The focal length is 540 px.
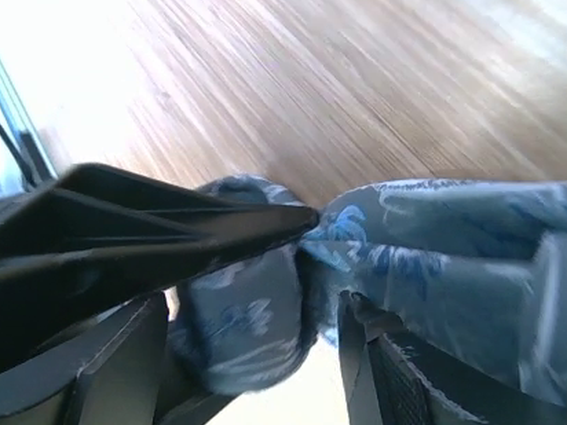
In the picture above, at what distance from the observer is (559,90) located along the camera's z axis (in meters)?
0.103

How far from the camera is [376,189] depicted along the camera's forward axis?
142 mm

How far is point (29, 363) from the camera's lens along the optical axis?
0.282ft

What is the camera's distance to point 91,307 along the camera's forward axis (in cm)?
12.3

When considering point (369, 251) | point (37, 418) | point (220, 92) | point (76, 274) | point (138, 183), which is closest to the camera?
point (37, 418)

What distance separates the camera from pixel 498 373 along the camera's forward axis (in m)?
0.111

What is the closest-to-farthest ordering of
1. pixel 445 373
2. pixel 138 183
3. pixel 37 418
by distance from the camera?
pixel 37 418 → pixel 445 373 → pixel 138 183

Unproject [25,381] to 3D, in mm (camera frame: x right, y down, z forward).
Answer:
(-38, 25, 77)

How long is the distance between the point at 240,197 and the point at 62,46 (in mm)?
250

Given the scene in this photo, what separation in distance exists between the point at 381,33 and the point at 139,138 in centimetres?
18.5

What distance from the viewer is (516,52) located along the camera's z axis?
0.109 metres

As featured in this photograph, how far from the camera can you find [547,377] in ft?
0.314

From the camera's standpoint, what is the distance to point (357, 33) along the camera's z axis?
5.58 inches

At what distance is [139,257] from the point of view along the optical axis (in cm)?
13.1

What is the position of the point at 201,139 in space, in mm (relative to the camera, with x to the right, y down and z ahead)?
(-35, -31, 230)

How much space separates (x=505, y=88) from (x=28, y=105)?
19.66 inches

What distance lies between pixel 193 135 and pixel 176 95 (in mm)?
20

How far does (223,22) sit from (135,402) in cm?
13.6

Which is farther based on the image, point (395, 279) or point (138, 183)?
point (138, 183)

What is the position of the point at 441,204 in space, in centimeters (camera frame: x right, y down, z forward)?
(3.5, -0.2, 12.4)

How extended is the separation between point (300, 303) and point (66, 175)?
0.084 metres

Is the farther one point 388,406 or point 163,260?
point 163,260

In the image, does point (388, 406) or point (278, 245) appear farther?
point (278, 245)
